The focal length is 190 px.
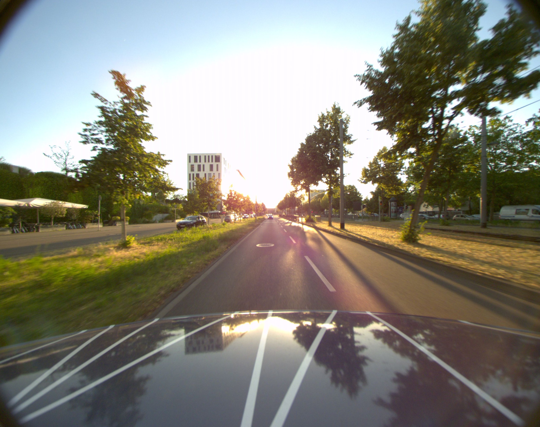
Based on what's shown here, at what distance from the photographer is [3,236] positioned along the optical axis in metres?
13.8

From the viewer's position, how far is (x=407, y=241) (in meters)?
7.82

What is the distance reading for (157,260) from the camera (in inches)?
245

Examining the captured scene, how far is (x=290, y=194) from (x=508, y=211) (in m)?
35.7

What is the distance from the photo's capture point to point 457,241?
9144 mm

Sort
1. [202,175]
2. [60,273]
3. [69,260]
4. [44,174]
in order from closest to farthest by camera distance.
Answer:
1. [60,273]
2. [69,260]
3. [44,174]
4. [202,175]

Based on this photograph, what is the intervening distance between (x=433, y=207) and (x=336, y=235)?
239 ft

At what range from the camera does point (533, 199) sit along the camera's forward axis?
107 ft

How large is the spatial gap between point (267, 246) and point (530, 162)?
3443cm

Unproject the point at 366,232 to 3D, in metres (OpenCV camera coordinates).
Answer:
(7.07, 1.23, 14.09)

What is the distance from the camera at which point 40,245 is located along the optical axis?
1055 centimetres

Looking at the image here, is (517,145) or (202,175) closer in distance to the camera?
(517,145)

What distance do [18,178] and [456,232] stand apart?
150ft

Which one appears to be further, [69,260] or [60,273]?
[69,260]

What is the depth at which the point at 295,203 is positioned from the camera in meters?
48.1

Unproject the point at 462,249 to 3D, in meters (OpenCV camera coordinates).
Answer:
(7.55, 1.33, 7.48)

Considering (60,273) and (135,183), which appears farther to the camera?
(135,183)

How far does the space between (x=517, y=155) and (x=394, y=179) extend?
1855 cm

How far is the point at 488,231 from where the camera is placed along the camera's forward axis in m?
13.6

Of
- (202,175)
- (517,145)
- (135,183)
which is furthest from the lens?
(202,175)

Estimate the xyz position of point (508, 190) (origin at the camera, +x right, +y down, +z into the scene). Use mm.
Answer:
(48619, -5219, 38898)

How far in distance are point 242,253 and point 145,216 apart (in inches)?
1258

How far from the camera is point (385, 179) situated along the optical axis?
88.9 feet
